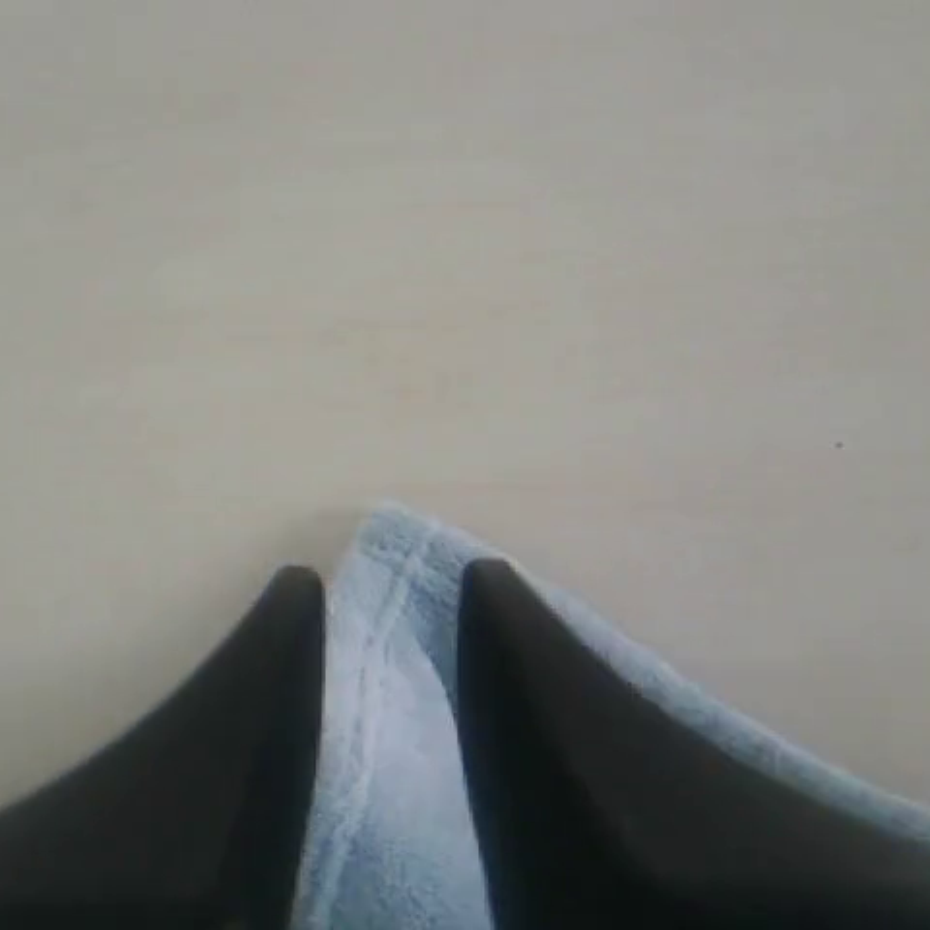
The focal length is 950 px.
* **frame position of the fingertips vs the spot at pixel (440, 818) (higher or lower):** higher
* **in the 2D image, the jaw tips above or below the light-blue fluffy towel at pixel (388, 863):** above
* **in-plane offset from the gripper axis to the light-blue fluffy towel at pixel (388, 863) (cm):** 0.3 left; 12.9 down
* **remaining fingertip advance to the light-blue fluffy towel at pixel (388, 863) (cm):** 9.8
